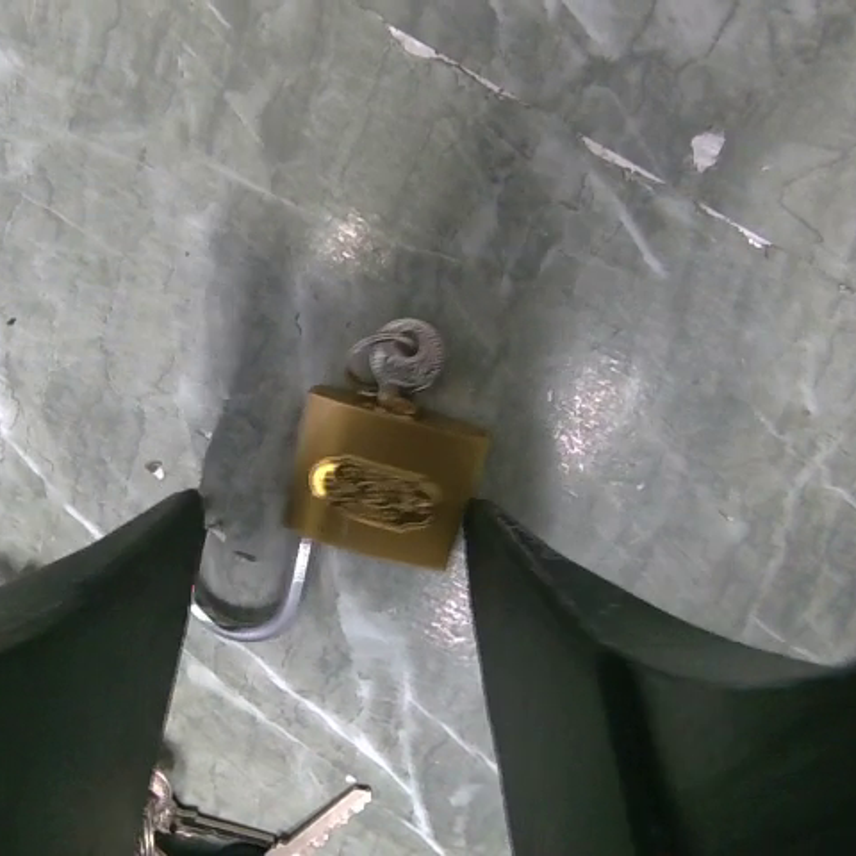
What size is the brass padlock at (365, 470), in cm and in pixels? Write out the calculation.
Real size ≈ 3.6 cm
Edges: (298, 454), (471, 497)
Apparent size = √((471 − 298)² + (497 − 454)²) = 178 px
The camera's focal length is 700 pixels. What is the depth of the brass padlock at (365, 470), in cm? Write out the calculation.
Distance from the camera = focal length × real size / apparent size = 700 × 3.6 / 178 = 14.2 cm
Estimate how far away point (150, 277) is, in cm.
14.3
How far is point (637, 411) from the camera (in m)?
0.142
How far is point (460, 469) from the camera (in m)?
0.136
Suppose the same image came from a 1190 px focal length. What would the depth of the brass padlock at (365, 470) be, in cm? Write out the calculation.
Distance from the camera = focal length × real size / apparent size = 1190 × 3.6 / 178 = 24.1 cm
